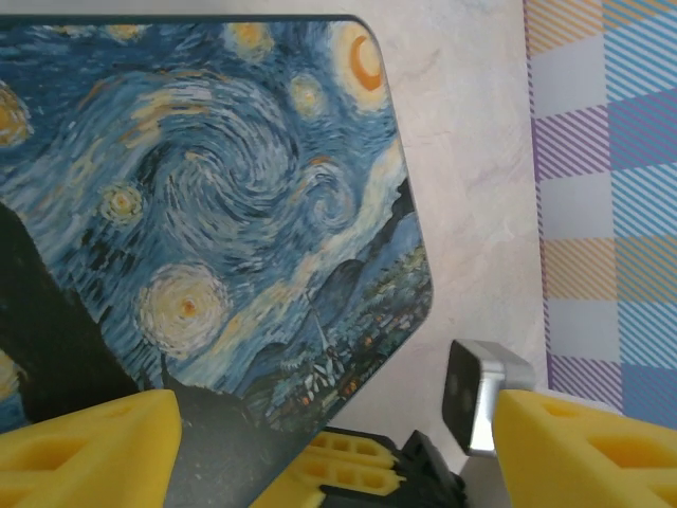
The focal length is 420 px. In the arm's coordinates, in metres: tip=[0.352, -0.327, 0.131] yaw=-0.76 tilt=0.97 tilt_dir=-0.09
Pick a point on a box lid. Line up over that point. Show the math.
Box lid: at (212, 212)
Spot straight below the gripper: (243, 390)
Offset right in the image ≈ -0.012 m
Offset up in the image ≈ 0.047 m
Image right, in the arm's axes = (cos(yaw), sin(yaw)) = (cos(-0.76), sin(-0.76)) = (0.725, -0.689)
Image up, in the arm's axes = (-sin(yaw), cos(yaw)) = (0.689, 0.725)
Move = offset right × image right + offset up × image up = -0.012 × (0.725, -0.689) + 0.047 × (0.689, 0.725) = (0.024, 0.042) m
Goal = tip + move = (0.352, -0.327) + (0.024, 0.042) = (0.376, -0.285) m
Length of the move = √(0.024² + 0.042²) = 0.048 m
Lined up before moving (within 0.02 m)? 0.048 ≥ 0.02, so no
